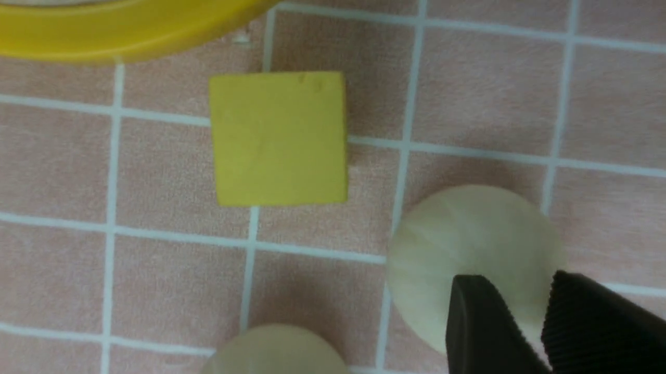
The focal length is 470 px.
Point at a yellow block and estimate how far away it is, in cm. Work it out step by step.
Location: (278, 113)
Opposite edges: (213, 141), (346, 137)
Apparent size = sqrt((346 - 213)^2 + (141 - 137)^2) = 133 px
True size: about 3.1 cm
Distance from the camera = focal length * true size / apparent size = 470 * 3.1 / 133 = 11.0 cm
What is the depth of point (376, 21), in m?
0.13
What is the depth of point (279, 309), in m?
0.15
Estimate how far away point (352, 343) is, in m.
0.15
